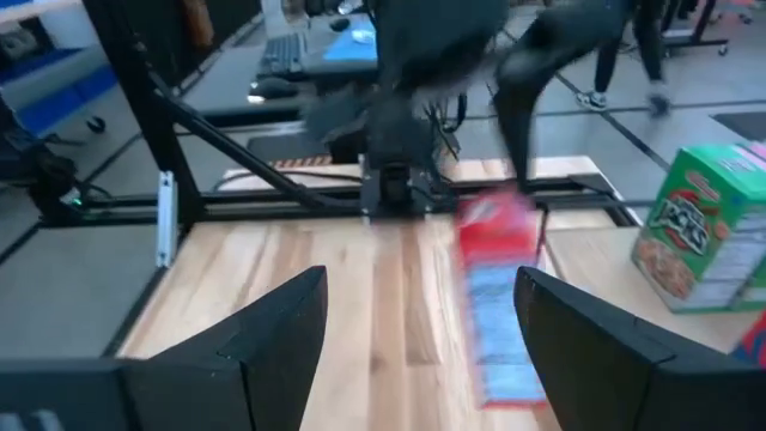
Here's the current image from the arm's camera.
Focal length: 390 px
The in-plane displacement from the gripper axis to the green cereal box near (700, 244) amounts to 22.6 cm to the right and 6.4 cm down.
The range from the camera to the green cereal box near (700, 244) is 28.9 cm.
